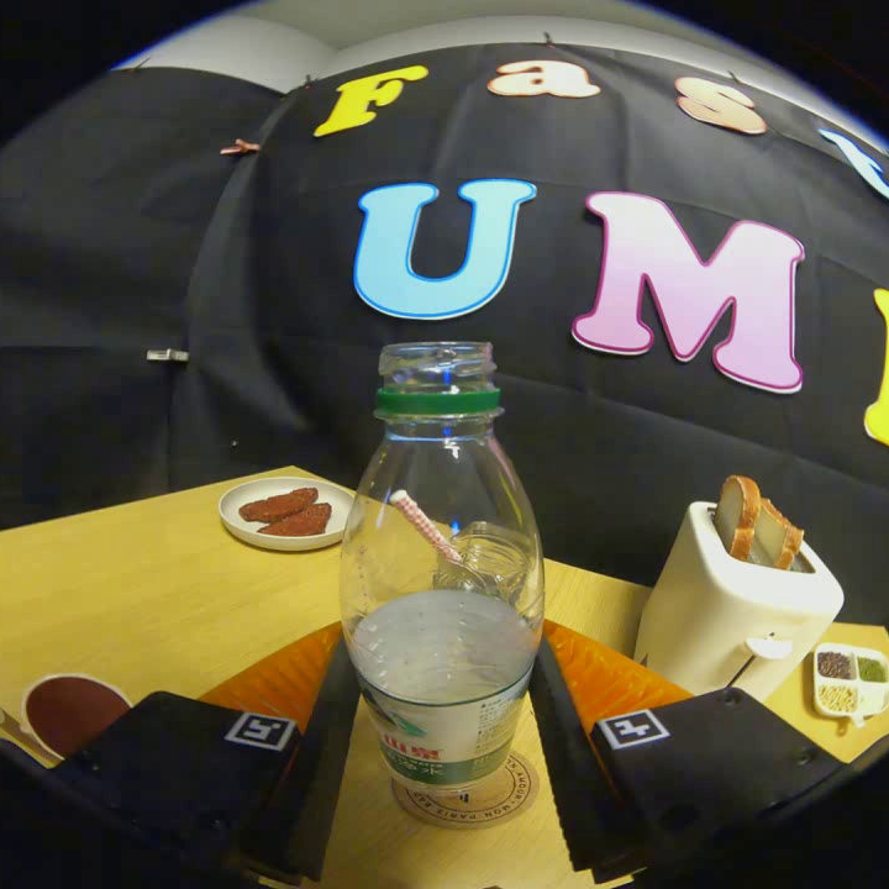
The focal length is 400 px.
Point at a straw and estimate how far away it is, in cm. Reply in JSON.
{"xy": [401, 501], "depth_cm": 8.9}
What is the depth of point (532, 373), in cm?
56.2
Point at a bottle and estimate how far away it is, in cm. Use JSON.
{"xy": [440, 569], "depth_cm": 8.8}
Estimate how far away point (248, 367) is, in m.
0.833
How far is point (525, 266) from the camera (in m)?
0.536
